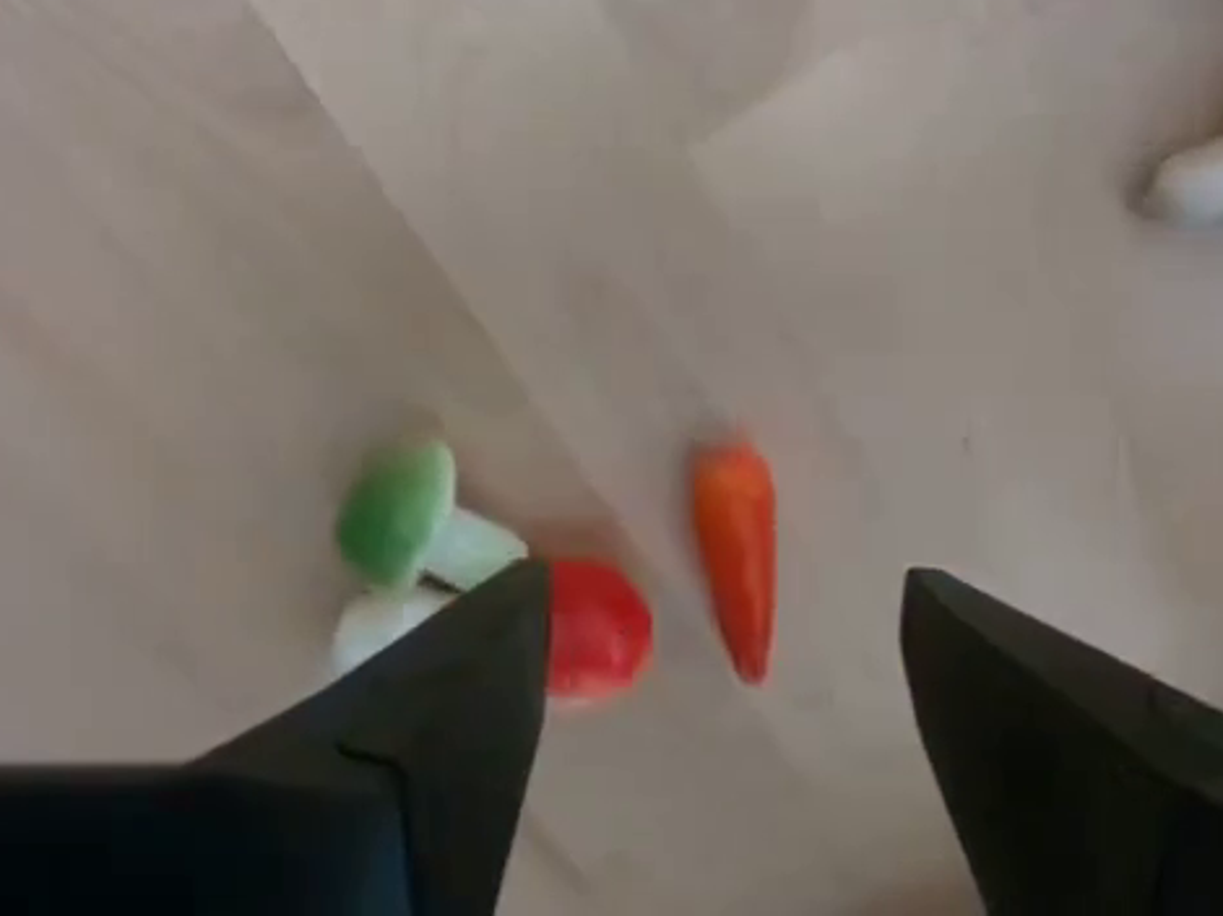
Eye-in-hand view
### Starting from the carrot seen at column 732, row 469, which way in the image do you go to reach the red pepper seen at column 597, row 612: up or down?
down

### Is the carrot too big across to fit between gripper fingers set to 3 cm?
no

